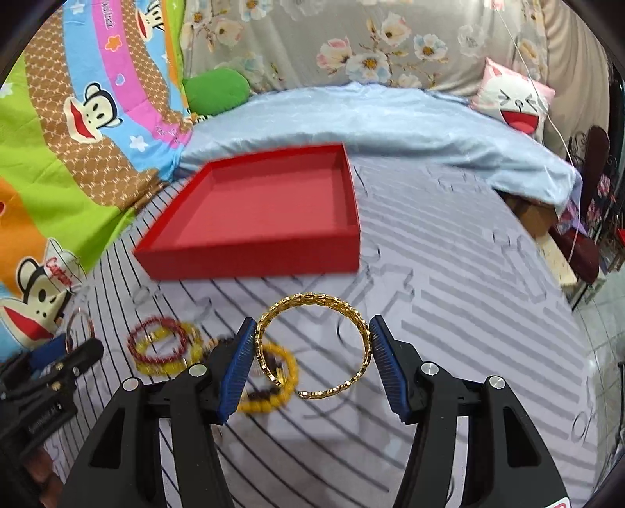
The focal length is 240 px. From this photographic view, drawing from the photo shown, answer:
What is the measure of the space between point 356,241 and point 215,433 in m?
0.185

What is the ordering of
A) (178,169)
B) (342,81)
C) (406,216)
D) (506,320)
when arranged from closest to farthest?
(506,320) → (406,216) → (178,169) → (342,81)

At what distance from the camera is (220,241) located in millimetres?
198

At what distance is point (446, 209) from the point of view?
0.921 feet

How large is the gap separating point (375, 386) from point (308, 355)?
0.055 meters

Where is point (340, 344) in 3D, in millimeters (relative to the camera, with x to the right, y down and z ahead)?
(20, 62, 177)

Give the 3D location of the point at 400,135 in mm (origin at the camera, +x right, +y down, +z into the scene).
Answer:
(188, -276, 447)

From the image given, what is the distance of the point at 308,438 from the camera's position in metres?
0.129

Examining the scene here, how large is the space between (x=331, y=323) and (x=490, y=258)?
187mm

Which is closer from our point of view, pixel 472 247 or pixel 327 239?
pixel 327 239

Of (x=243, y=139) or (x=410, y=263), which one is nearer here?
(x=410, y=263)

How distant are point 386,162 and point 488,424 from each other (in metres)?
0.425

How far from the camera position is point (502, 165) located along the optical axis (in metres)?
0.411

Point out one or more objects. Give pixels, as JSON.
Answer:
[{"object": "gold chain-pattern cuff", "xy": [313, 344]}]

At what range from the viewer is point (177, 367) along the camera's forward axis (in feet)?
0.550

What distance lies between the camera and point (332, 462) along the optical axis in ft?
0.379

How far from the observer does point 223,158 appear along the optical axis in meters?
0.376

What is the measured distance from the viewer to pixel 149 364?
168 mm
